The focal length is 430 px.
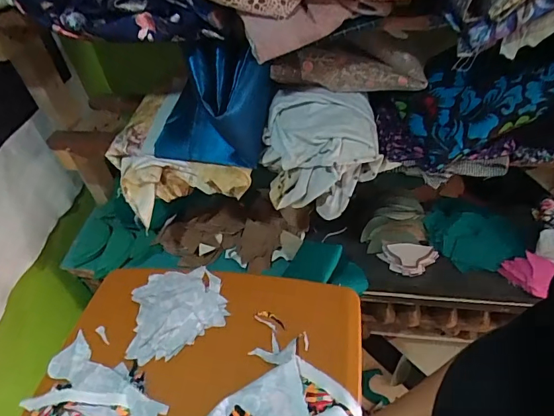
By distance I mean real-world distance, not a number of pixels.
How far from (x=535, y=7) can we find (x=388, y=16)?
178 millimetres

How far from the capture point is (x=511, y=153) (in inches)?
26.19

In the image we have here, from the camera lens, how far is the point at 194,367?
67.7cm

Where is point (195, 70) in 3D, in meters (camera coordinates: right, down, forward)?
(-0.119, -0.202, 0.638)

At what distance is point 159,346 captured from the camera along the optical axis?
691 mm

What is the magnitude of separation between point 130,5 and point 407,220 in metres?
0.631

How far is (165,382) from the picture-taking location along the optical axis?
0.658 meters

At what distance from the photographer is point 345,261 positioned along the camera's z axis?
879 mm

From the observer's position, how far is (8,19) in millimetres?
670

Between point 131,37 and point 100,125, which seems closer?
point 131,37

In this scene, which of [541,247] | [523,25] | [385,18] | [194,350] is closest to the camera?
[523,25]

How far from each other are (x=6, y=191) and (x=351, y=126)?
0.717m

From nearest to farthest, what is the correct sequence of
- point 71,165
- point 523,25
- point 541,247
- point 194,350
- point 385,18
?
1. point 523,25
2. point 385,18
3. point 194,350
4. point 541,247
5. point 71,165

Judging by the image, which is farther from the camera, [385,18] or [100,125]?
[100,125]

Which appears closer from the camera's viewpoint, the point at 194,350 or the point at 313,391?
the point at 313,391

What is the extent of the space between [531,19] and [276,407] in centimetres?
60.3

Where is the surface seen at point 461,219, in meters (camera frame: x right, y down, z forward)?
(0.393, 0.025, 0.903)

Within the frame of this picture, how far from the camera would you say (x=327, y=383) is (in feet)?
2.022

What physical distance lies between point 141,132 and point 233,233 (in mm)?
323

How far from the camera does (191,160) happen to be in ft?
2.380

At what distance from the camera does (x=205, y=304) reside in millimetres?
732

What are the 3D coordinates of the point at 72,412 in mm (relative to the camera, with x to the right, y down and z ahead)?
(-288, 288, 620)

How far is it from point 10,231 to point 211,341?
52.1cm
